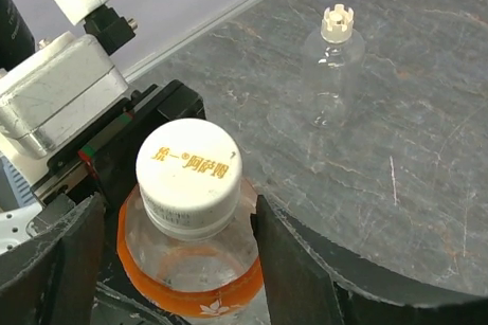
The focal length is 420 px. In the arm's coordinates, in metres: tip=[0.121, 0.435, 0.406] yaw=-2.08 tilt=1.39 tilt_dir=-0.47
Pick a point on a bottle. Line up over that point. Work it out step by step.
Bottle: at (332, 51)
Going straight down, the gripper lands at: (179, 205)
Offset right in the picture ≈ 0.121 m
Offset up in the picture ≈ 0.267 m
Picture right, in the arm's axes = (cos(yaw), sin(yaw)) = (cos(-2.08), sin(-2.08)) = (-0.487, -0.873)
Picture up, in the arm's axes = (-sin(yaw), cos(yaw)) = (0.873, -0.487)
Move = offset right * picture right + offset up * picture up = 0.121 * (-0.487, -0.873) + 0.267 * (0.873, -0.487) = (0.174, -0.236) m
Target = tip + move = (0.121, 0.435) + (0.174, -0.236) = (0.295, 0.199) m
Distance to move = sqrt(0.174^2 + (-0.236)^2) = 0.293 m
Lined up to begin with (within 0.02 m)? 0.293 >= 0.02, so no
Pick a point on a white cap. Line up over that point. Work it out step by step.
White cap: at (190, 165)
Going straight down, the gripper lands at: (179, 205)
Offset right in the picture ≈ 0.011 m
Offset up in the picture ≈ -0.004 m
Picture right, in the arm's axes = (cos(yaw), sin(yaw)) = (cos(-2.08), sin(-2.08)) = (-0.487, -0.873)
Picture up, in the arm's axes = (-sin(yaw), cos(yaw)) = (0.873, -0.487)
Move = offset right * picture right + offset up * picture up = 0.011 * (-0.487, -0.873) + (-0.004) * (0.873, -0.487) = (-0.009, -0.008) m
Target = tip + move = (0.121, 0.435) + (-0.009, -0.008) = (0.112, 0.427) m
Distance to move = sqrt((-0.009)^2 + (-0.008)^2) = 0.012 m
Lined up to begin with (within 0.02 m)? 0.012 < 0.02, so yes
